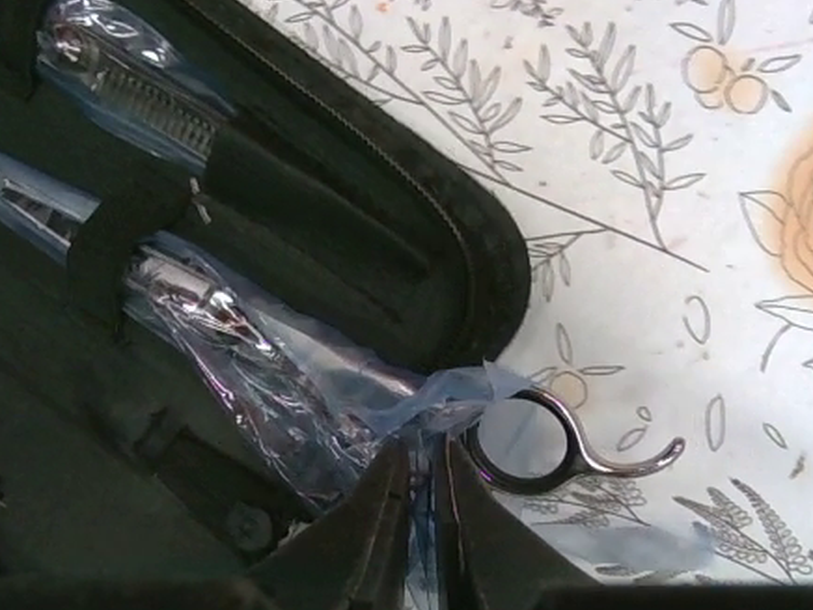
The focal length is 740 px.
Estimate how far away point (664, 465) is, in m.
0.173
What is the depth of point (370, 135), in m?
0.152
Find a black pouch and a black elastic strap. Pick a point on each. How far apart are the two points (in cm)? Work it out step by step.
Black pouch: pixel (2, 359), depth: about 17.1 cm
Black elastic strap: pixel (151, 204), depth: about 15.8 cm
Offset across the image: about 5.3 cm
Depth offset = 17.1 - 15.8 = 1.3 cm
Straight-line distance = sqrt(offset across the image^2 + depth offset^2) = sqrt(5.3^2 + 1.3^2) = 5.5 cm
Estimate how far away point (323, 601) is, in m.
0.072
